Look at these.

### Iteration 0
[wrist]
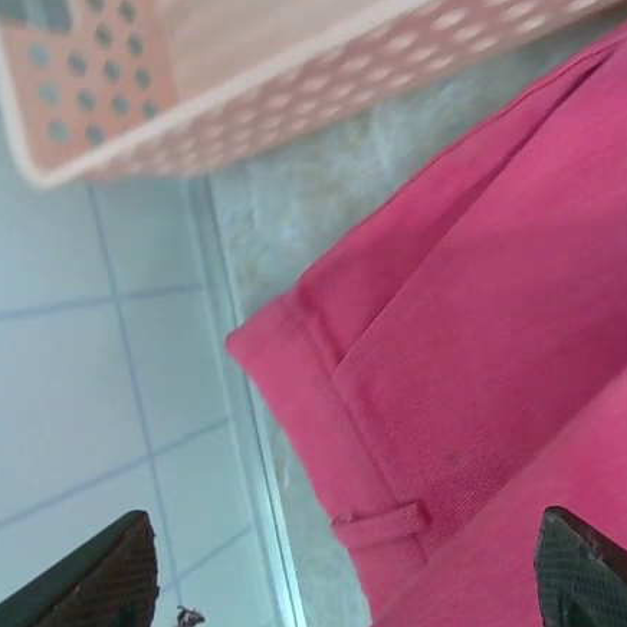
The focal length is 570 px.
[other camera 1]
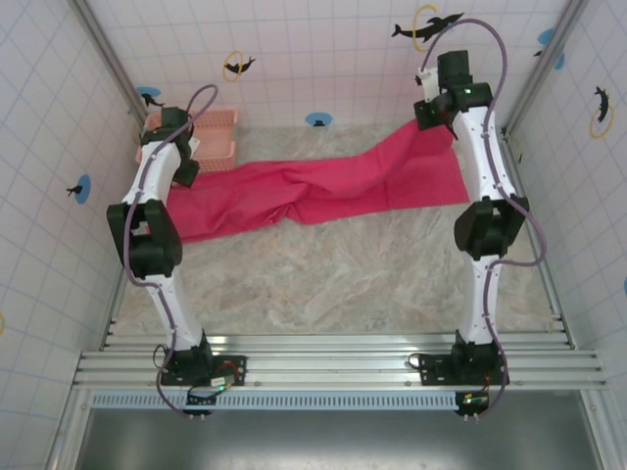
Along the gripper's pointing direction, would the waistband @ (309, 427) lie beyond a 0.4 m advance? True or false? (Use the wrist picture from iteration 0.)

False.


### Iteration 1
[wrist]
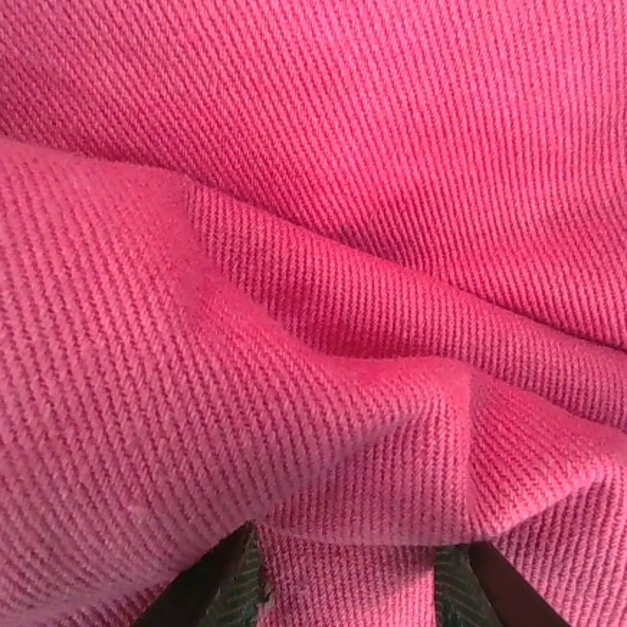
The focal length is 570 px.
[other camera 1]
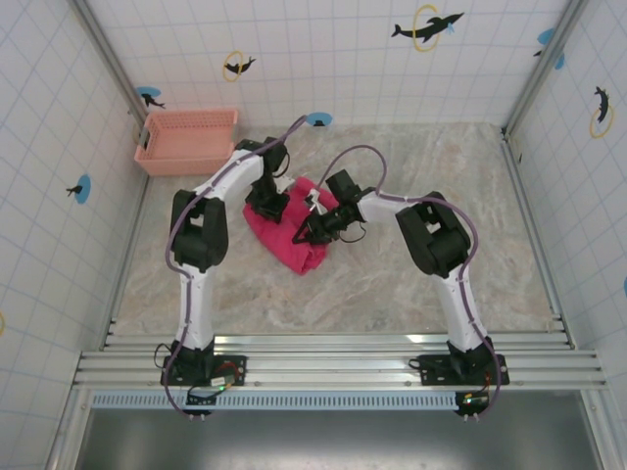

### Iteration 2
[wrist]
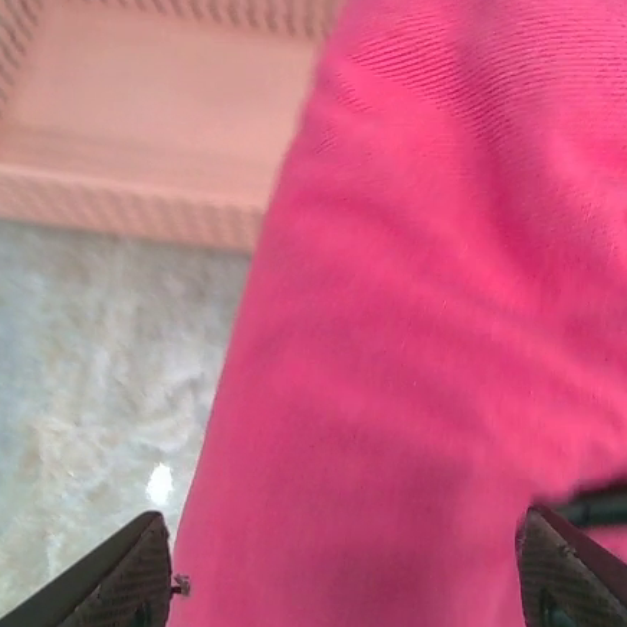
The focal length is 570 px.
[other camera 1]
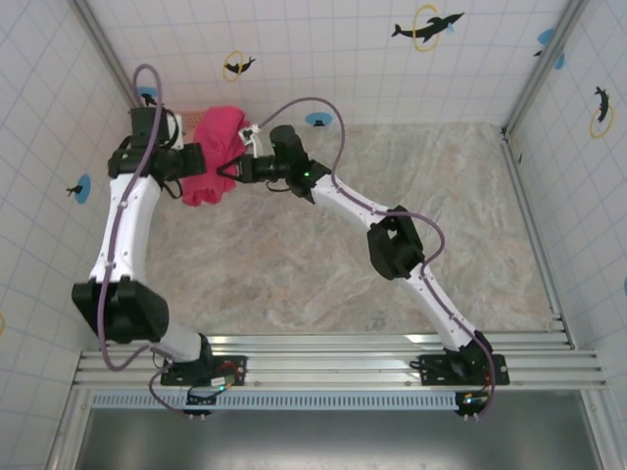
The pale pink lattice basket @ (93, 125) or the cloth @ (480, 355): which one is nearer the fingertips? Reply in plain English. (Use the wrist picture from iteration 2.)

Comparing distances from the fingertips to the pale pink lattice basket @ (93, 125) and to the cloth @ (480, 355), the shorter one belongs to the cloth.

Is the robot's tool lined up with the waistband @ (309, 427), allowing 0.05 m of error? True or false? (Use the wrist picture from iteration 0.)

False.

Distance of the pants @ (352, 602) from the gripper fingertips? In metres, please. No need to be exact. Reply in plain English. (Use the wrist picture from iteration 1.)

The pants @ (352, 602) lies roughly 0.01 m from the fingertips.

